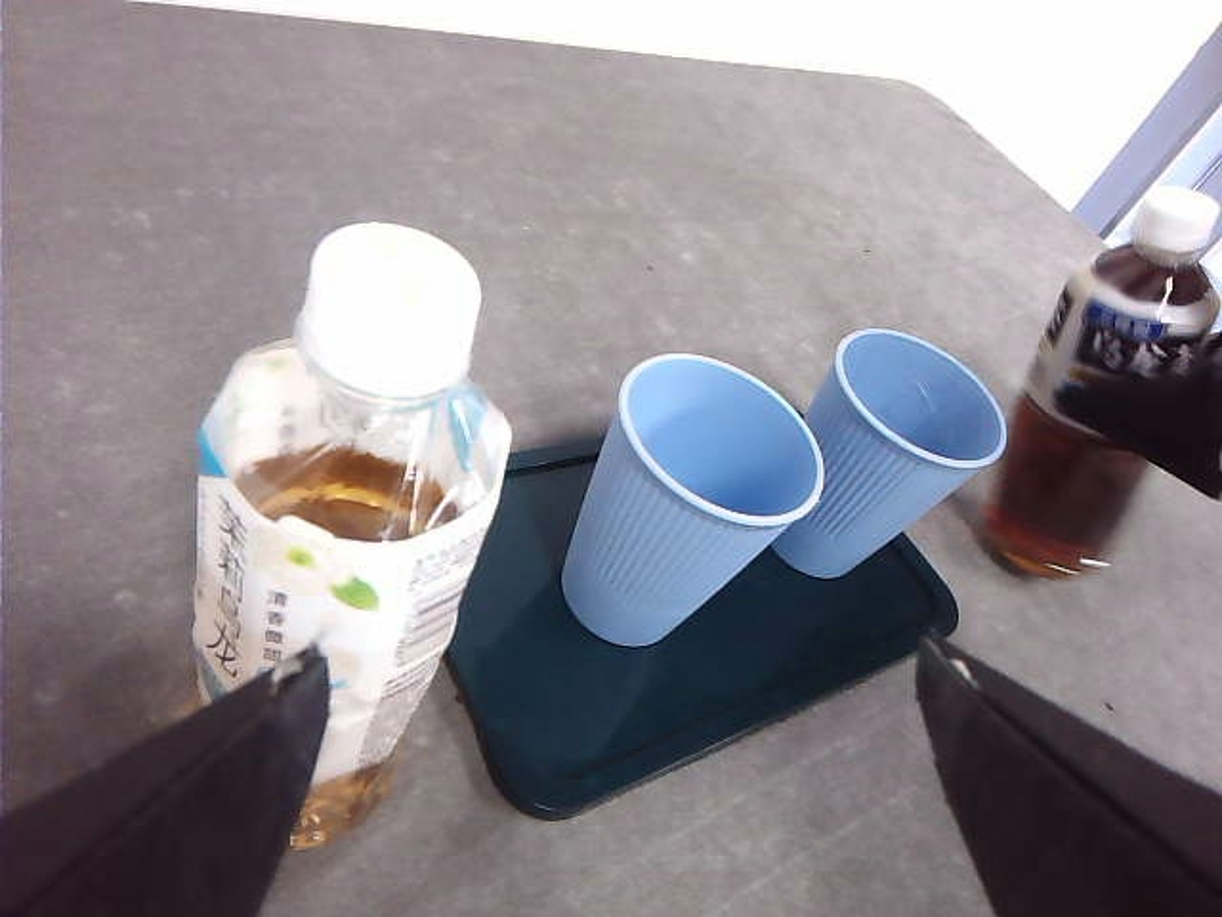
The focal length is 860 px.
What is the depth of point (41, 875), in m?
0.07
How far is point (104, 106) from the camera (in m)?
0.50
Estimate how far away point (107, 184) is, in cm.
46.1
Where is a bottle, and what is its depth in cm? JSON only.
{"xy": [354, 453], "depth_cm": 17.3}
